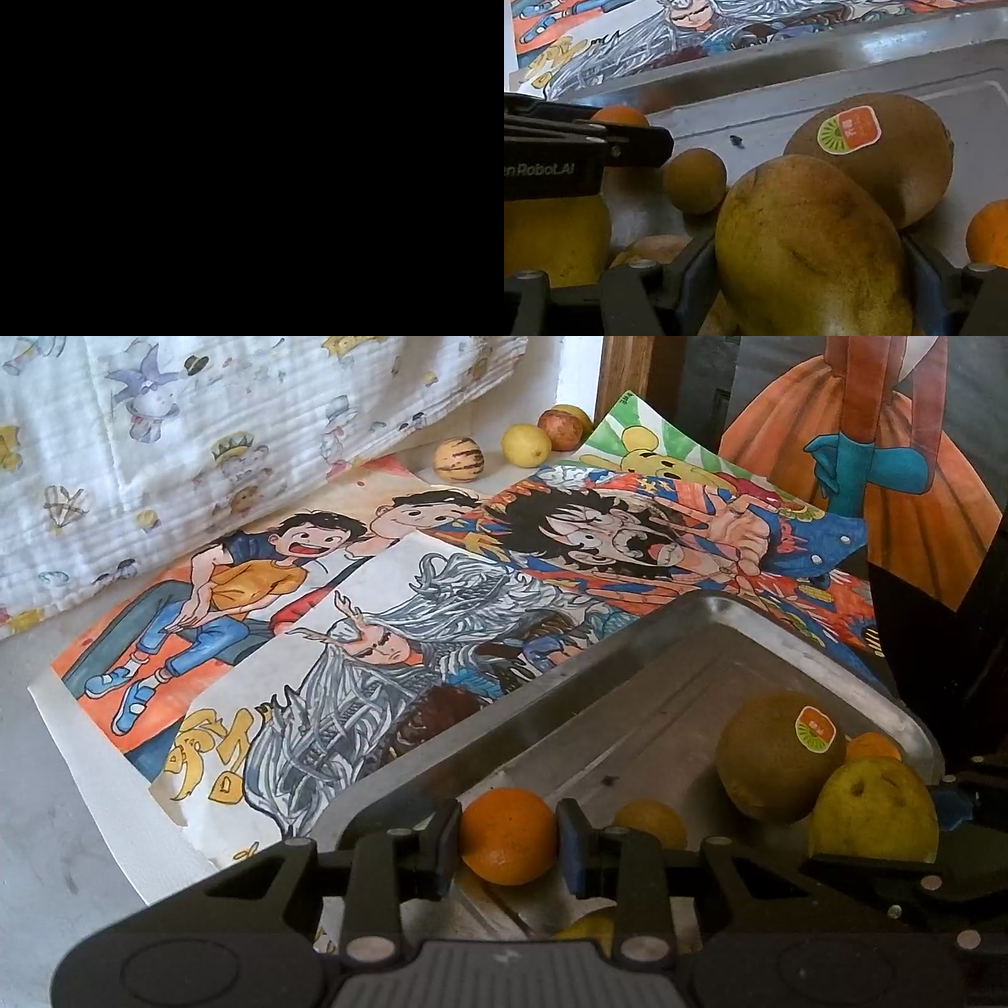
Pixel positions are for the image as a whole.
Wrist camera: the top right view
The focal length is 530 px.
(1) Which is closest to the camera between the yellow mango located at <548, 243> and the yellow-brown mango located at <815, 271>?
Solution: yellow-brown mango
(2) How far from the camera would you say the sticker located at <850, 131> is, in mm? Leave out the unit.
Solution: 175
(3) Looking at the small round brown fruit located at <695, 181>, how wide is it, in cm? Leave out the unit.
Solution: 2.8
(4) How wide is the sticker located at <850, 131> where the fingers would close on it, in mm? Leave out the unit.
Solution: 21
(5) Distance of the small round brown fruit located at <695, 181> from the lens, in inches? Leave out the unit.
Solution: 8.4
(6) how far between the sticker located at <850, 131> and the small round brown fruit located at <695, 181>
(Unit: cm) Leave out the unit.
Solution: 7.5
